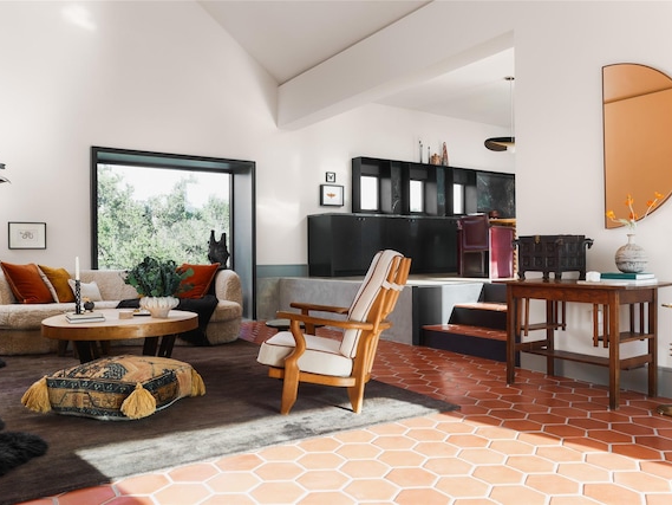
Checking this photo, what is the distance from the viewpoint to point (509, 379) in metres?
4.35

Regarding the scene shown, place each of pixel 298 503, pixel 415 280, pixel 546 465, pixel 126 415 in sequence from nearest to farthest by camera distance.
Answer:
pixel 298 503, pixel 546 465, pixel 126 415, pixel 415 280

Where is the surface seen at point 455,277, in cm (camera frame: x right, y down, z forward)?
(189, 39, 880)

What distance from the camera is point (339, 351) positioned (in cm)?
352

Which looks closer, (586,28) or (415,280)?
(586,28)

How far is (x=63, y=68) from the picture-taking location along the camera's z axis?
6.93 m

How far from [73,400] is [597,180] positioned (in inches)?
158

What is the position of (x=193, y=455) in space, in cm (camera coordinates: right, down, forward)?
(-72, 102, 275)

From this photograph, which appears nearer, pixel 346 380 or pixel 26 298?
pixel 346 380

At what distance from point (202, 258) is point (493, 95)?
18.3ft

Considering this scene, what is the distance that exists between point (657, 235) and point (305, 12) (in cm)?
485

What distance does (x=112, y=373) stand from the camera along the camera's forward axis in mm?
3320

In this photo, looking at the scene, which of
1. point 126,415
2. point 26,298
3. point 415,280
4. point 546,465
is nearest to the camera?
point 546,465

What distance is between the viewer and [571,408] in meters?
3.66

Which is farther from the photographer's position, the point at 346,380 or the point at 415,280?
the point at 415,280

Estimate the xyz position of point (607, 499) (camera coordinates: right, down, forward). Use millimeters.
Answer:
(1131, 1029, 2327)

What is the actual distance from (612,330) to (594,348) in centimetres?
78

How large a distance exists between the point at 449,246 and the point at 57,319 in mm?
7442

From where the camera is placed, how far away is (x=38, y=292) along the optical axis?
19.4 ft

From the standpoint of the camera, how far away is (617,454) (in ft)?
9.34

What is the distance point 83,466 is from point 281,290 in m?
6.07

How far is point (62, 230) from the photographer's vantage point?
22.7ft

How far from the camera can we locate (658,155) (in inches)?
155
